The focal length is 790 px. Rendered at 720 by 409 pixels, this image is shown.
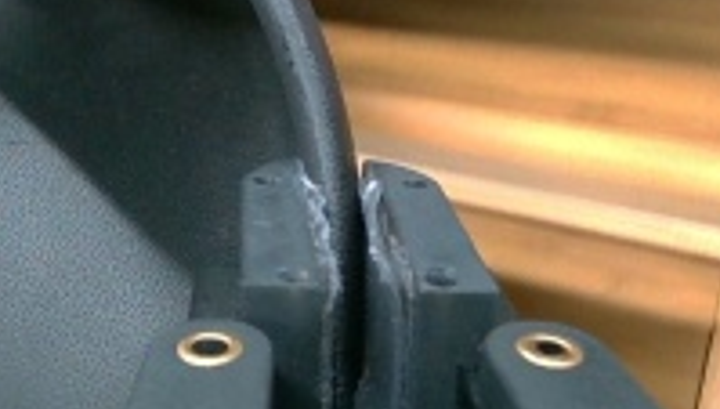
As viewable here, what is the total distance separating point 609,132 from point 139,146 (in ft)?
0.395

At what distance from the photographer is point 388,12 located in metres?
0.299

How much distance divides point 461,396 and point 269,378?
0.072ft

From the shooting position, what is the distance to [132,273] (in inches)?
6.16

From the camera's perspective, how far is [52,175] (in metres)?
0.163

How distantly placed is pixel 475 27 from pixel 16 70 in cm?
16.5

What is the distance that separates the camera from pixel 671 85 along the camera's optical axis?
234 millimetres

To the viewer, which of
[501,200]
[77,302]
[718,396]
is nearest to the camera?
[77,302]

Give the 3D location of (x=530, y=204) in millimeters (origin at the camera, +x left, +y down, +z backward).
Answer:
(-101, 0, -490)

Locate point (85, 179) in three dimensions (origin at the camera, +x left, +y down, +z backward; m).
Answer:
(0.059, -0.005, -0.163)

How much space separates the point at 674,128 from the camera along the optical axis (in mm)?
212

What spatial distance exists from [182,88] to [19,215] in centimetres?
4.4

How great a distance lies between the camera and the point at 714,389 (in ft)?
1.214

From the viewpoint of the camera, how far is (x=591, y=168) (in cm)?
19.7

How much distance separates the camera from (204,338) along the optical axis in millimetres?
74

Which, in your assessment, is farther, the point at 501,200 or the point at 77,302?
the point at 501,200

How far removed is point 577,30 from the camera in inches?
10.66

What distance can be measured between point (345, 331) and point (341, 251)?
0.037 feet

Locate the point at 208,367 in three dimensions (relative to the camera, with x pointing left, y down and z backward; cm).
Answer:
(1.4, 1.5, -7.0)

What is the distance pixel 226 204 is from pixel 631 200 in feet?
0.323

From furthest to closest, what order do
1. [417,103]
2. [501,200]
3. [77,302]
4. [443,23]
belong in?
[501,200] > [443,23] > [417,103] > [77,302]

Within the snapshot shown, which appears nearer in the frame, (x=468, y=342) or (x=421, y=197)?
(x=468, y=342)

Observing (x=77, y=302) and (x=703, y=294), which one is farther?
(x=703, y=294)
